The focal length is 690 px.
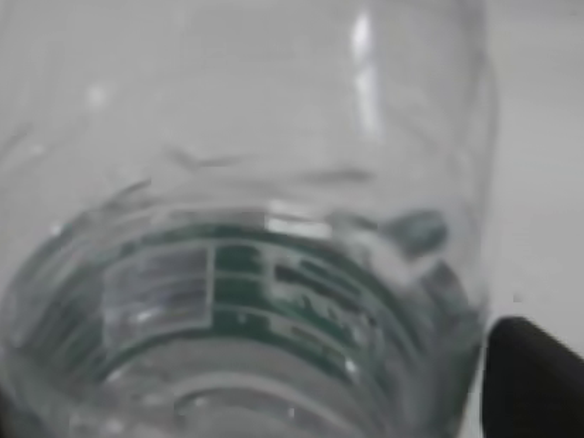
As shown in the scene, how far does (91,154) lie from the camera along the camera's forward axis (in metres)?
0.29

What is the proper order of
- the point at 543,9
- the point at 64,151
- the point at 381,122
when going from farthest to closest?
the point at 543,9
the point at 381,122
the point at 64,151

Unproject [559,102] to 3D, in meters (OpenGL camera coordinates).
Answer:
(0.143, 0.063, -0.383)

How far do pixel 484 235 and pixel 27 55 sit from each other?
0.826ft

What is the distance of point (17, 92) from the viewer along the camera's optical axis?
0.33 metres

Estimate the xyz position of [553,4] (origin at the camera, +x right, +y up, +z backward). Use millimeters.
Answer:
(197, 163, -535)

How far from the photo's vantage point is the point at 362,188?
29.2 cm

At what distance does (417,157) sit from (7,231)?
0.18 m

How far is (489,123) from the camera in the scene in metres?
0.35

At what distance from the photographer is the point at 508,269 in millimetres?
254

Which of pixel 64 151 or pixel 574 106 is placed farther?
pixel 574 106

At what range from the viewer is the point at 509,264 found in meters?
0.26

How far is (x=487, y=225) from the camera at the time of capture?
0.912 ft

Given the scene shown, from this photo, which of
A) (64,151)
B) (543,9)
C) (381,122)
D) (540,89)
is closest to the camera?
(64,151)

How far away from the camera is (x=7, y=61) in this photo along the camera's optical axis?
35.7 cm

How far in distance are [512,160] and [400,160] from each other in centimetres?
5.2

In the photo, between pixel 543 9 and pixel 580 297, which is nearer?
pixel 580 297

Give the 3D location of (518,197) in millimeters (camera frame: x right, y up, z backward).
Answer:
(93, 10, -297)

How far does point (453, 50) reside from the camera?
43.4cm

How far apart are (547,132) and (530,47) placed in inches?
4.93

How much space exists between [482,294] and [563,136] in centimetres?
14.3

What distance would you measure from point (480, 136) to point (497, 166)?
2.7cm

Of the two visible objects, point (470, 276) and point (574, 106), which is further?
point (574, 106)
